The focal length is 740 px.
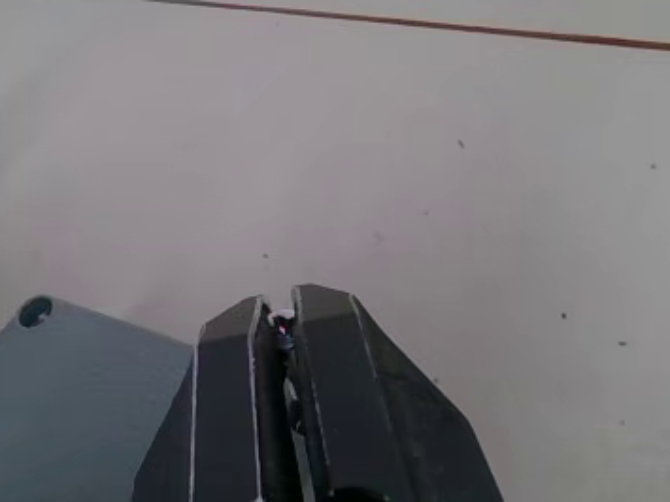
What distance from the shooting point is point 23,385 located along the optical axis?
117 mm

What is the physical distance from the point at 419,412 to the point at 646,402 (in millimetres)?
114

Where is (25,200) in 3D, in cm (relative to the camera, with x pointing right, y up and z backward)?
(-10.6, 1.7, -24.6)

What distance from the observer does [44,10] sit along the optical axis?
352 millimetres

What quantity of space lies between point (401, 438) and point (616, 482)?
0.350 ft

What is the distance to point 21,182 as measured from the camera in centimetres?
25.5

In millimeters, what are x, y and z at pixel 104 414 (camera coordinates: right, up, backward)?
(-36, -26, -112)

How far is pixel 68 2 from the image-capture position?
35.5 centimetres

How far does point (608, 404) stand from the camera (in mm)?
169

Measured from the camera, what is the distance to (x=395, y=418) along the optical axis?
0.226 ft

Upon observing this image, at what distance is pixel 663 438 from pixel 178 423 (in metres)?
0.12

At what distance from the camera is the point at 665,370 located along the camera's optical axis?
0.572ft

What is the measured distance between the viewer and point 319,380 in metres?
0.07

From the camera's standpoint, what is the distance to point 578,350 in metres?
0.18

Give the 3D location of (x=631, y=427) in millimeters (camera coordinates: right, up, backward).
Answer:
(62, -37, -165)
